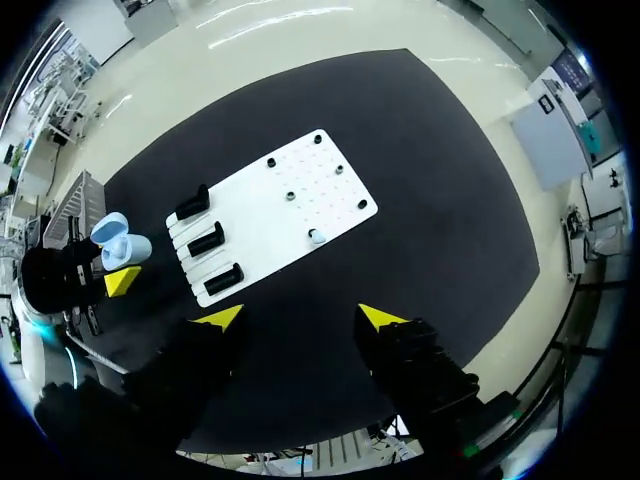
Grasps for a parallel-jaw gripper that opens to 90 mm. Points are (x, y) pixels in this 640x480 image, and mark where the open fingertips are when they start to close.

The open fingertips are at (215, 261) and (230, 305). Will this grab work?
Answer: Yes

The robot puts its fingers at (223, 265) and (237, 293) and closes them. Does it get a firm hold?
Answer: Yes

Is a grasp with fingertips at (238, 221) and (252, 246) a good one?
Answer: No

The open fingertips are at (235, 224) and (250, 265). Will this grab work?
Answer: No

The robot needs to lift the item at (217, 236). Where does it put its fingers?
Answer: [[207, 229], [217, 255]]

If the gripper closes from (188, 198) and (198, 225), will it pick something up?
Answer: Yes

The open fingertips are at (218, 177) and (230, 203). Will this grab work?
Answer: No

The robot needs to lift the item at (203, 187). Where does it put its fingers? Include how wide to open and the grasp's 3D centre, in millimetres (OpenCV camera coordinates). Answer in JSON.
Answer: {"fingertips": [[180, 226], [220, 191]], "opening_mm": 85, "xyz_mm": [-163, -36, 287]}

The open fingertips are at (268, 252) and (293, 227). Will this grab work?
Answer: No

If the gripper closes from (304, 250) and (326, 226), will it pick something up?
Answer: Yes

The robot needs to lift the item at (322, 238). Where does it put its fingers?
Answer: [[307, 248], [326, 230]]

